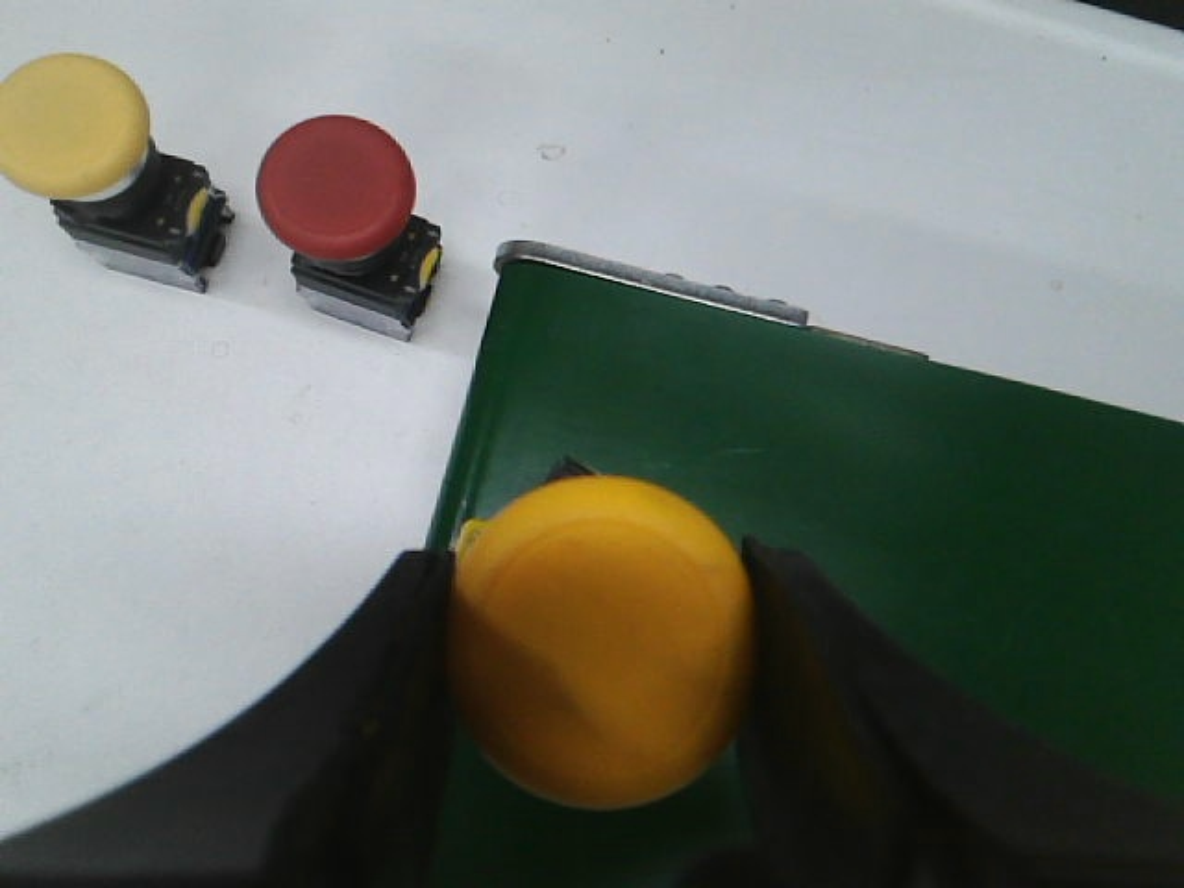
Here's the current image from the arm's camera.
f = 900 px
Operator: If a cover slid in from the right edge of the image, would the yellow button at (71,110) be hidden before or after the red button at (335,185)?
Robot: after
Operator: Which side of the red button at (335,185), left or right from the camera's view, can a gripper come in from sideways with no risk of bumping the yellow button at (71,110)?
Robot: right
